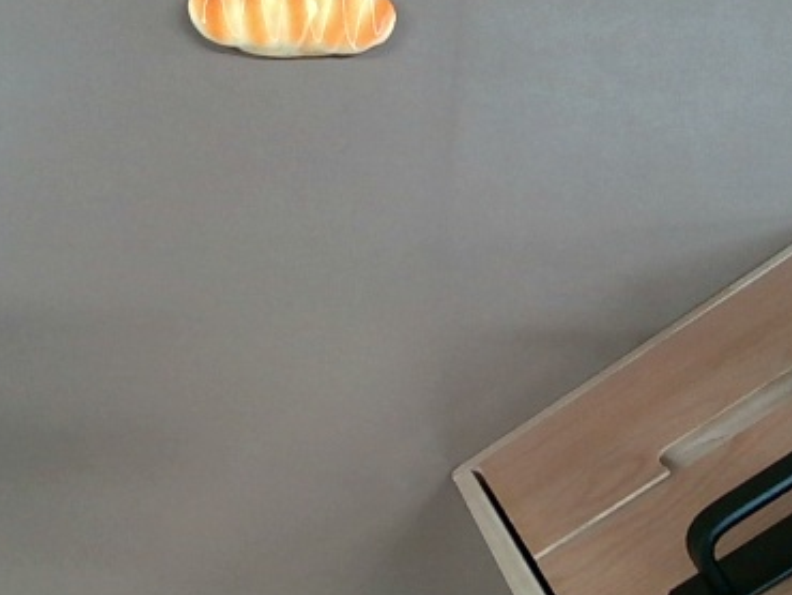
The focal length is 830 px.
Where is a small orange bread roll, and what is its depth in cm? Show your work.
Pixel: (292, 7)
Edges: (187, 5), (392, 5)
Size in pixels = 392 - 187 = 205 px
Real size ≈ 13.6 cm
Distance = focal length * real size / size in pixels = 830 * 13.6 / 205 = 55.1 cm
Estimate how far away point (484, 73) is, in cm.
57.0
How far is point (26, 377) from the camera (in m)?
0.609
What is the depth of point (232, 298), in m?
0.599
